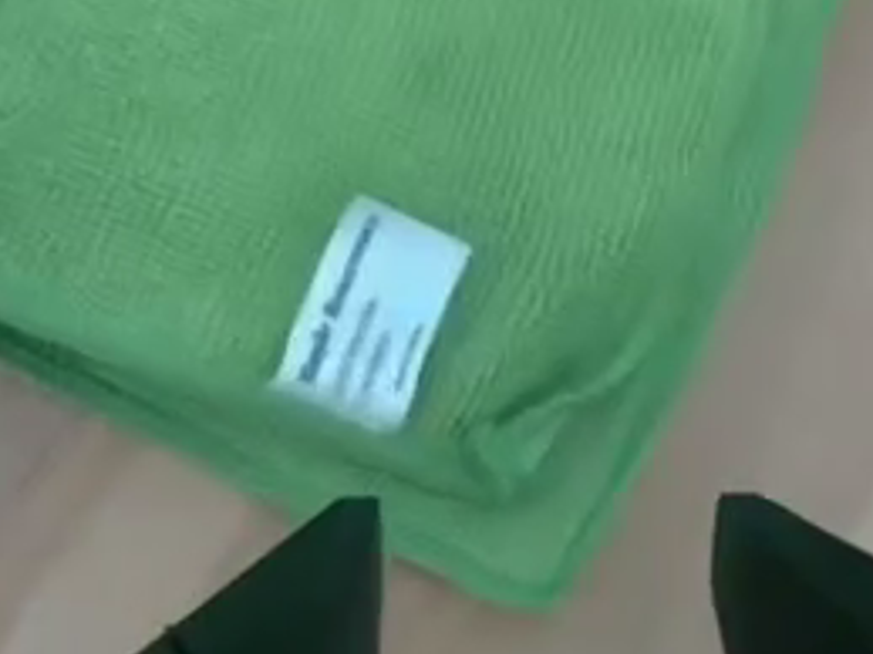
[request] Relative to the camera, what is the 3D location of the white tag? Give three values in centimeters along the axes x right, y down, z forward.
[reply] -0.9, -1.4, 16.0
